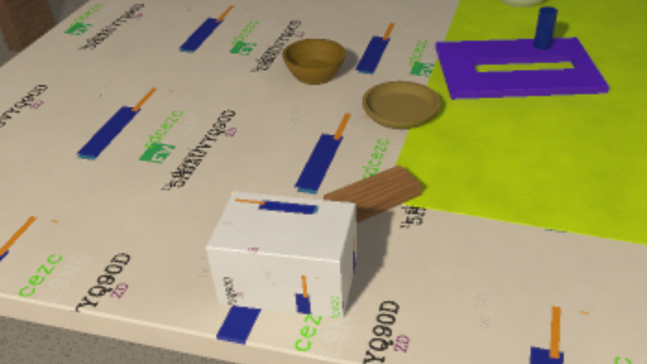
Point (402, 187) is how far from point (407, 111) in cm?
13.6
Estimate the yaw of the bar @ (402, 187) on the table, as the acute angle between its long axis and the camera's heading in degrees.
62
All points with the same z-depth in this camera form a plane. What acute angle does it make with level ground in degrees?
52
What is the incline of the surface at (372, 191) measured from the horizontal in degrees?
0
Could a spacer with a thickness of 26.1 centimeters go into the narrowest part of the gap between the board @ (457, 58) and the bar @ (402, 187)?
No
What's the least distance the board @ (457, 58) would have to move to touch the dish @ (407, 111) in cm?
2.0
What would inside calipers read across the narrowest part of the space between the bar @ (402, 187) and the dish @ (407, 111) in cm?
6.7
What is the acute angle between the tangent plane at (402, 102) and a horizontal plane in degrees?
1
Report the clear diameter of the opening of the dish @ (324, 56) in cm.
6.2
